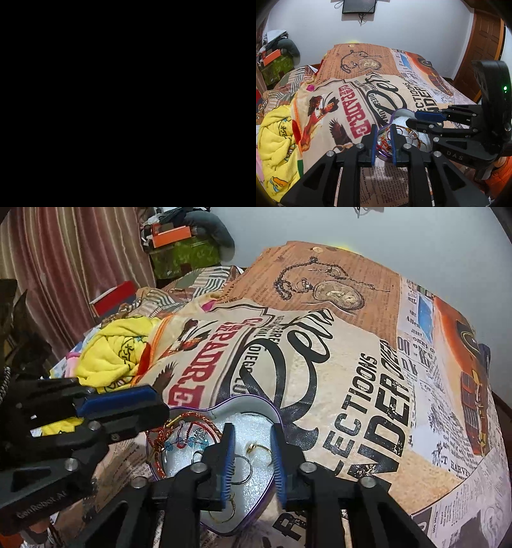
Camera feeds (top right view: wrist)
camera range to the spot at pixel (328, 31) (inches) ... 34
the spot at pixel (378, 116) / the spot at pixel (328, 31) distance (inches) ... 54
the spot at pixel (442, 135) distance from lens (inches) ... 4
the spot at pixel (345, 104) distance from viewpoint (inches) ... 8
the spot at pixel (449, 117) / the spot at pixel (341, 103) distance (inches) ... 9
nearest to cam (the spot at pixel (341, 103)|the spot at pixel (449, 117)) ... spot at pixel (449, 117)
